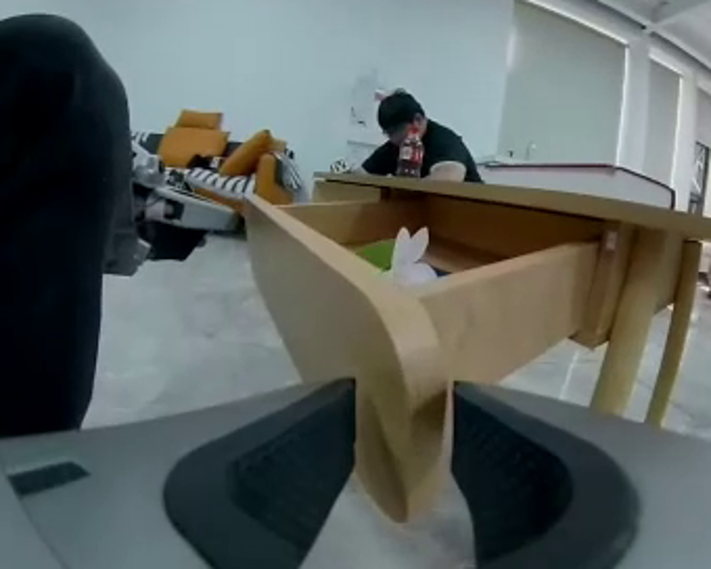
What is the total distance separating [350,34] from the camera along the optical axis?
2082mm

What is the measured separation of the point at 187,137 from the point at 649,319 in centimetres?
277.8

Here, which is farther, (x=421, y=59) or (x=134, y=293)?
(x=421, y=59)

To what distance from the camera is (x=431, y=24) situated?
6.641ft

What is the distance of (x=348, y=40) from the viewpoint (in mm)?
2098

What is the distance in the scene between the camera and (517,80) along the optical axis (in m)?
2.24

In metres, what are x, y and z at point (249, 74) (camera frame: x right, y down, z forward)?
(-0.920, -1.656, 2.202)

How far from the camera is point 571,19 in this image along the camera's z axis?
6.629 feet

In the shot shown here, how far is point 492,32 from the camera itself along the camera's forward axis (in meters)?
2.02

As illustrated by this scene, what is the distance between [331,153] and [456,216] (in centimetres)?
217.1

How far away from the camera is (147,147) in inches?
91.16

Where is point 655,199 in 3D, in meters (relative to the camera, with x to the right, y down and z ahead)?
(0.392, -0.098, 0.293)

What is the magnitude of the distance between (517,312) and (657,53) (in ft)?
14.93

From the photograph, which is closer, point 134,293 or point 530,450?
point 530,450

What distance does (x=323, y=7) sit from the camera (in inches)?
79.27

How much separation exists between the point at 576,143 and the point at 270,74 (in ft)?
9.58

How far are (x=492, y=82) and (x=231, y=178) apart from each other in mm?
2216

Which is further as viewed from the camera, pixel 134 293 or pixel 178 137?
pixel 178 137

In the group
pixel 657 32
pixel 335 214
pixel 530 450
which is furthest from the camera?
pixel 657 32

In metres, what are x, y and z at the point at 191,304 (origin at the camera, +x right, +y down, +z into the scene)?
(-0.541, 0.076, 1.024)

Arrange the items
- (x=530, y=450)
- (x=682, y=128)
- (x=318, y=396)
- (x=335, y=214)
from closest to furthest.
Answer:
1. (x=530, y=450)
2. (x=318, y=396)
3. (x=335, y=214)
4. (x=682, y=128)

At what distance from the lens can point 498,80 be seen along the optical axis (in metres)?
2.15

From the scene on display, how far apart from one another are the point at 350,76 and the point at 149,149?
177.8 cm
